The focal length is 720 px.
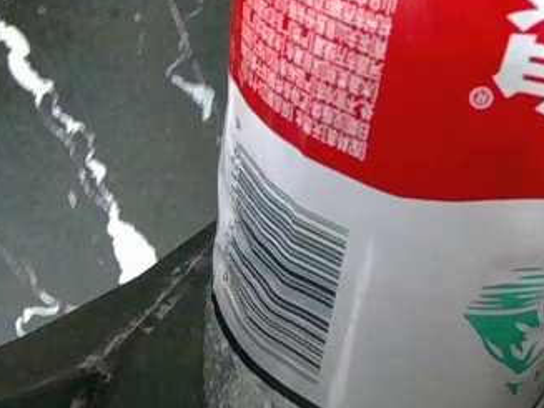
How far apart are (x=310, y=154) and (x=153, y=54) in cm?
8.8

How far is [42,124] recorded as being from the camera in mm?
178

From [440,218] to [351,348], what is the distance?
0.074ft

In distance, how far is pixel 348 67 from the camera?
0.240ft

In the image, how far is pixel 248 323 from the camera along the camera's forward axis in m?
0.101

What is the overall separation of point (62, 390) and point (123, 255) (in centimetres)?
12.1

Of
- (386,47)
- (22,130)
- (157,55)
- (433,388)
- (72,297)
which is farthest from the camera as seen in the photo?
(72,297)

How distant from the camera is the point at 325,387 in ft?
0.318

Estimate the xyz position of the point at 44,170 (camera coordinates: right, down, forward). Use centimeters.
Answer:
(-5.4, -0.8, 18.5)

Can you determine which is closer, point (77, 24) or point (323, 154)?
point (323, 154)

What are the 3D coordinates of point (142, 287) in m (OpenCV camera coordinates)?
(-0.018, 0.012, 0.111)

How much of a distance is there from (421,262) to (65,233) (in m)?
0.131

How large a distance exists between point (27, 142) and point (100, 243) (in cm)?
3.1

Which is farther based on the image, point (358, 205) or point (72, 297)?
point (72, 297)

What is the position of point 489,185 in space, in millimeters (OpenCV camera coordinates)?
(24, -2, 77)

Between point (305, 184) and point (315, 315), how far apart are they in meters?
0.018

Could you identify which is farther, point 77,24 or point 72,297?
point 72,297

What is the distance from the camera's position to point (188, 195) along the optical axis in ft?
0.582

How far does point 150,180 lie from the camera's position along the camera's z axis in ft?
0.584

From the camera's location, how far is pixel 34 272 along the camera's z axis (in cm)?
20.4

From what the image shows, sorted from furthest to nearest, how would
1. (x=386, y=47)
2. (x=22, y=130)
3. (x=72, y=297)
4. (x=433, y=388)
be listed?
(x=72, y=297) → (x=22, y=130) → (x=433, y=388) → (x=386, y=47)

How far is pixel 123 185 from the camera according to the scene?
0.594ft

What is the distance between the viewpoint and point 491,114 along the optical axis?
0.234ft
